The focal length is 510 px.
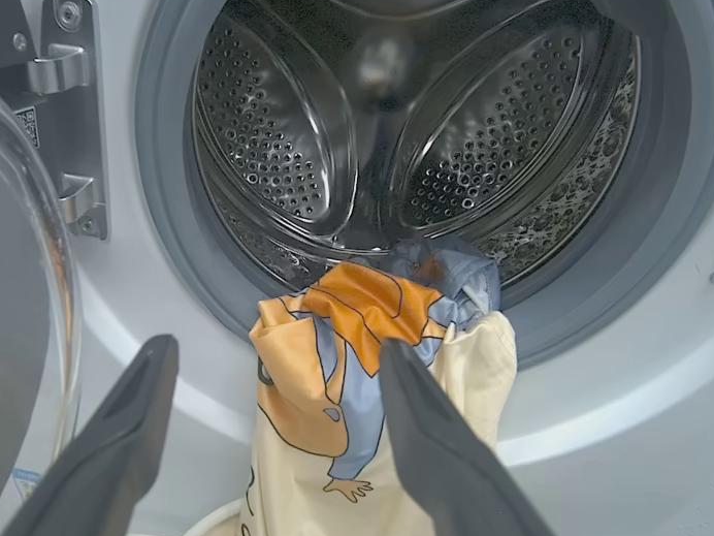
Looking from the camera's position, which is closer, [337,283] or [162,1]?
[162,1]

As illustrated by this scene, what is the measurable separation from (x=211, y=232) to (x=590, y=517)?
1.311 ft

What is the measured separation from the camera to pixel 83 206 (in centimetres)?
30.3

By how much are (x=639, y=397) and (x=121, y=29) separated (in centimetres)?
41.6

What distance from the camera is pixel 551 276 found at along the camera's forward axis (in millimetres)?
389

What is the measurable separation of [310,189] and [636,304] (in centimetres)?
42.2

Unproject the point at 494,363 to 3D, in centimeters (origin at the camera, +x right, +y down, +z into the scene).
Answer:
(9.4, 6.6, 35.7)

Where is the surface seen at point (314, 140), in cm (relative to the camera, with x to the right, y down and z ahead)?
(-5.5, -15.8, 63.8)

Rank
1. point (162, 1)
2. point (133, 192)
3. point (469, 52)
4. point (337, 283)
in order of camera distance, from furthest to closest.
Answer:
point (469, 52)
point (337, 283)
point (133, 192)
point (162, 1)

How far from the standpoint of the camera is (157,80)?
0.271 m

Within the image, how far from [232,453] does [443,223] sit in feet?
1.437

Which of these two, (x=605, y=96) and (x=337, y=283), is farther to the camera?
(x=605, y=96)

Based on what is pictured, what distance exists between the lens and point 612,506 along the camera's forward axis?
436mm

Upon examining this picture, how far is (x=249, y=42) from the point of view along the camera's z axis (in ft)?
1.784

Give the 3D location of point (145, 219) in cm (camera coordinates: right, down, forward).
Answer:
(-13.8, -3.2, 31.7)

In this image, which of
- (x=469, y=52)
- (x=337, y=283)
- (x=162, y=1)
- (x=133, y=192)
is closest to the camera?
(x=162, y=1)

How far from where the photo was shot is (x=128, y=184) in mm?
304

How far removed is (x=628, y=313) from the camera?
1.166ft

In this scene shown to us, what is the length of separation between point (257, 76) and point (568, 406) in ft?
1.491

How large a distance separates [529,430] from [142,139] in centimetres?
35.5

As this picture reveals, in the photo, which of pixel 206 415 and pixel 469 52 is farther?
pixel 469 52

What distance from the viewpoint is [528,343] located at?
369mm

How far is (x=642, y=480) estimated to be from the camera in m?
0.417
